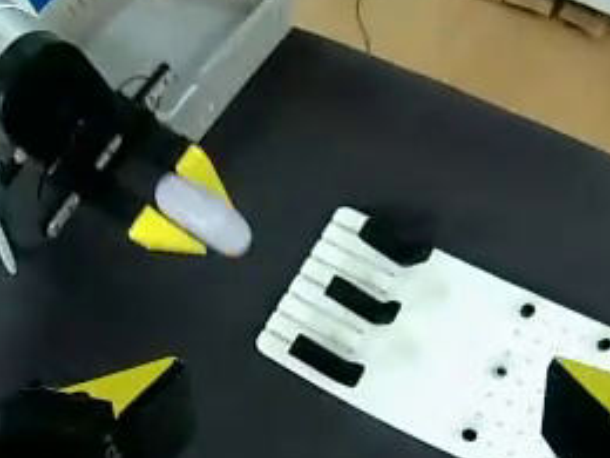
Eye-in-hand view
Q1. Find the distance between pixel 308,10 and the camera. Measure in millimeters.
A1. 1695 mm

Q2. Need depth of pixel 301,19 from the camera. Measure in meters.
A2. 1.678 m

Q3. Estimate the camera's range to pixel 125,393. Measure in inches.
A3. 3.6 in

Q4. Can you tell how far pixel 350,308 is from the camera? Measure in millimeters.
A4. 415 mm

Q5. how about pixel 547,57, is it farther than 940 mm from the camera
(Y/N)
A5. Y

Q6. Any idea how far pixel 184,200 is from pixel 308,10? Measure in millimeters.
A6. 1633 mm

